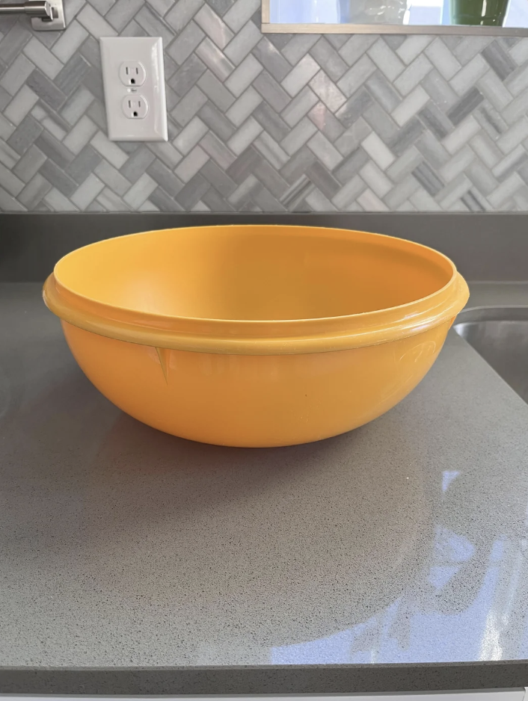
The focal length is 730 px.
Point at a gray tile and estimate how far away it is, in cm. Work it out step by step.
Location: (271, 59)
Edges: (259, 42), (285, 77)
Apparent size = sqrt((285 - 259)^2 + (77 - 42)^2) = 44 px
True size ≈ 5.0 cm
Depth = focal length * true size / apparent size = 730 * 5.0 / 44 = 83.0 cm
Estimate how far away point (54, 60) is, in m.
0.829
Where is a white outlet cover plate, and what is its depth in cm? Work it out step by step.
Location: (146, 90)
Edges: (129, 36), (140, 140)
Apparent size = sqrt((140 - 129)^2 + (140 - 36)^2) = 105 px
True size ≈ 11.9 cm
Depth = focal length * true size / apparent size = 730 * 11.9 / 105 = 82.7 cm
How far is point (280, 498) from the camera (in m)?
0.538
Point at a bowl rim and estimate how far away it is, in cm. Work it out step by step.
Location: (264, 328)
Edges: (54, 313), (464, 304)
Apparent size = sqrt((464 - 54)^2 + (313 - 304)^2) = 410 px
True size ≈ 27.5 cm
Depth = focal length * true size / apparent size = 730 * 27.5 / 410 = 49.0 cm
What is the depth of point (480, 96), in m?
0.863
